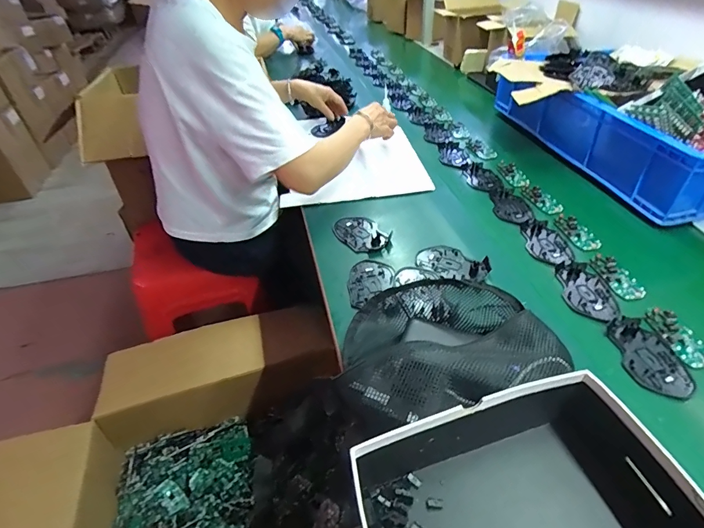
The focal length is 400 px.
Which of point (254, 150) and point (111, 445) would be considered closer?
point (254, 150)

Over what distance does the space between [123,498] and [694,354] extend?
39.22 inches

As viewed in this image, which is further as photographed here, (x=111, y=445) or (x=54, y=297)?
(x=54, y=297)

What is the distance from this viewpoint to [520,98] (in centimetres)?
82.2

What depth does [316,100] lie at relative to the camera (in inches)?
40.96

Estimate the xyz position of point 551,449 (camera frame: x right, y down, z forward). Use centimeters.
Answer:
(20.9, 19.4, 40.1)

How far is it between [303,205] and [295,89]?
376 mm

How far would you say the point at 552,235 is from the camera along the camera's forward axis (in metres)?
0.677

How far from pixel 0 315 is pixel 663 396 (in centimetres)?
201.8

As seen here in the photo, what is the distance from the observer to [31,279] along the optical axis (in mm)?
1720

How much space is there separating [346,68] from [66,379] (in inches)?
52.60

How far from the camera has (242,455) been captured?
2.846 feet

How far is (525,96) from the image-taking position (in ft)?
2.710

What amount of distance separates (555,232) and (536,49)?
25.90 inches

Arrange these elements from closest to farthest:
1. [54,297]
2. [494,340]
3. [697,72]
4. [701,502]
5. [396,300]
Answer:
[701,502], [494,340], [396,300], [697,72], [54,297]

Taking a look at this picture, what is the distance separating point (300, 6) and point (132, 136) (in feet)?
5.310

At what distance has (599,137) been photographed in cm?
77.1

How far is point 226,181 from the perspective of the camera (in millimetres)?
835

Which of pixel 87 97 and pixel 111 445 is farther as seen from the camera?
pixel 87 97

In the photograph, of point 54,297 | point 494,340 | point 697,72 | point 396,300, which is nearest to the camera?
point 494,340

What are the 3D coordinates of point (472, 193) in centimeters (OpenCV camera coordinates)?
(24.9, -14.5, 80.3)

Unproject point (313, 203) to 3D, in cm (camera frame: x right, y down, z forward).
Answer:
(-7.5, -12.3, 81.6)

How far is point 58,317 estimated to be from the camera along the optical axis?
1554mm
